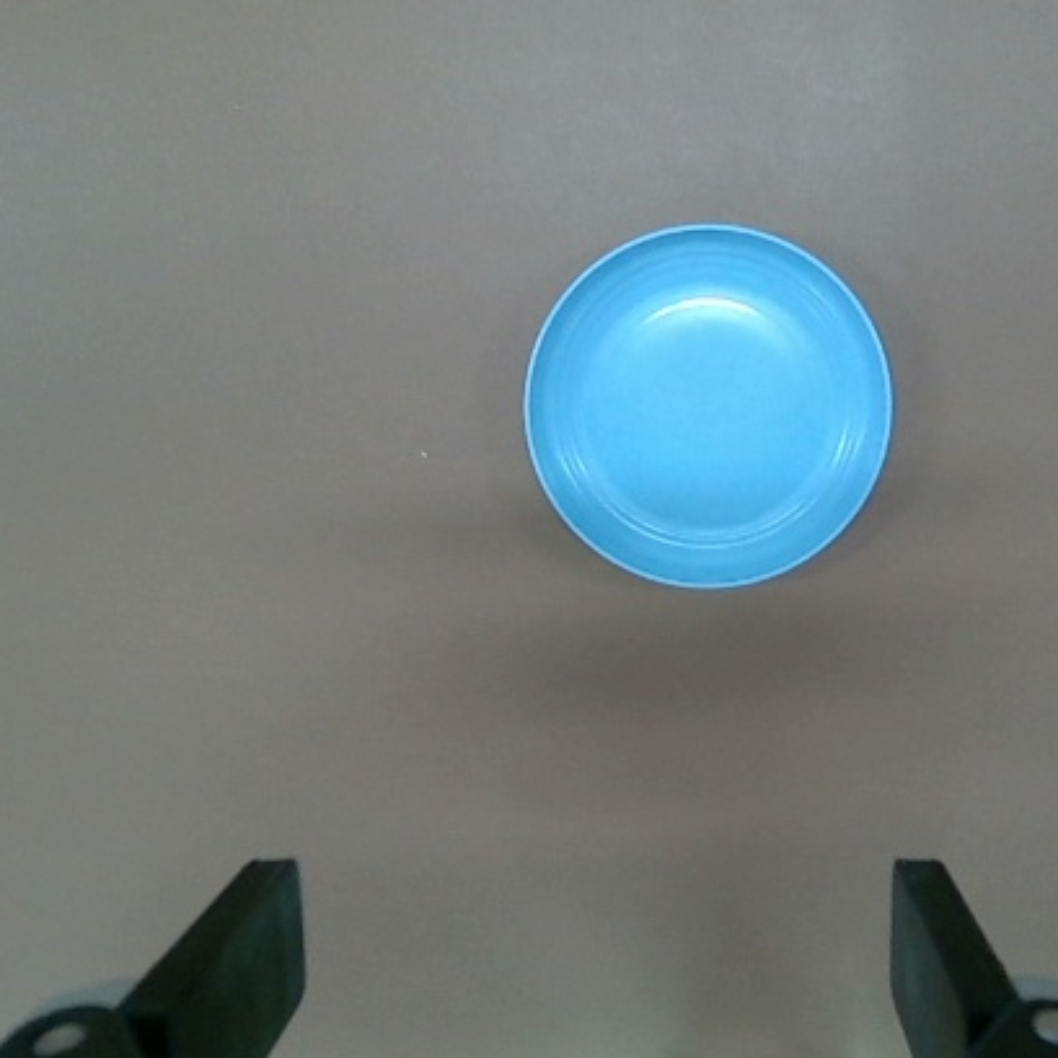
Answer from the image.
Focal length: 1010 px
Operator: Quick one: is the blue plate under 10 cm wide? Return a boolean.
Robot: false
